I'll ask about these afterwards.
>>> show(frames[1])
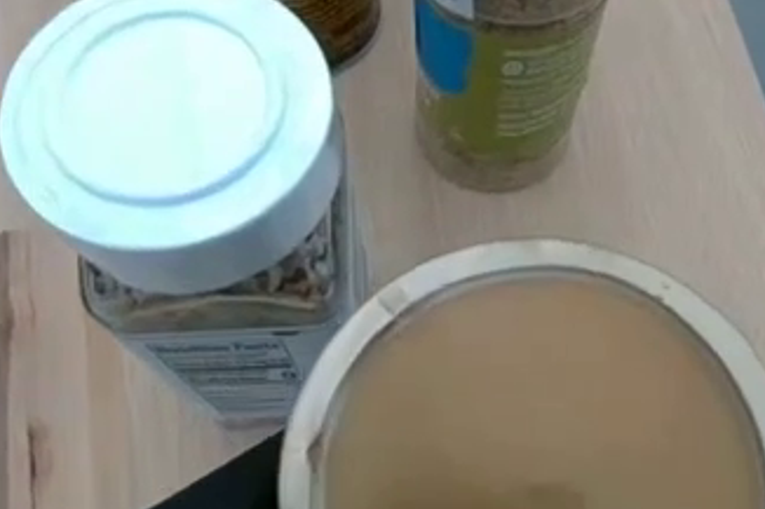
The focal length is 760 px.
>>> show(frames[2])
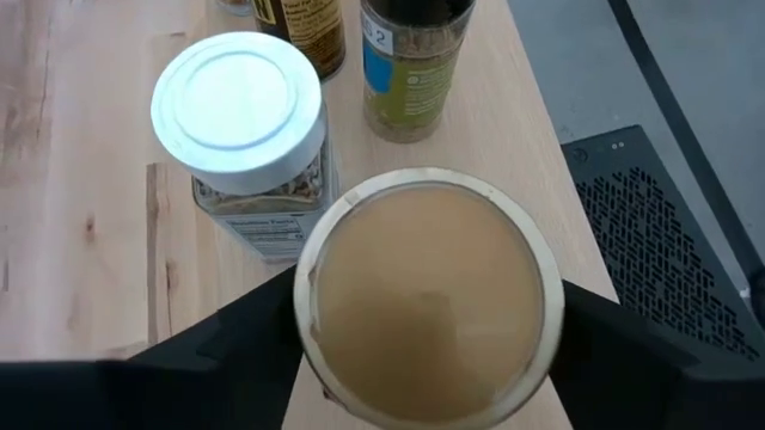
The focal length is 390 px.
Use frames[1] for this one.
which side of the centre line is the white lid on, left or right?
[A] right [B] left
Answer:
B
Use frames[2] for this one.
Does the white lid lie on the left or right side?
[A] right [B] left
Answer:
B
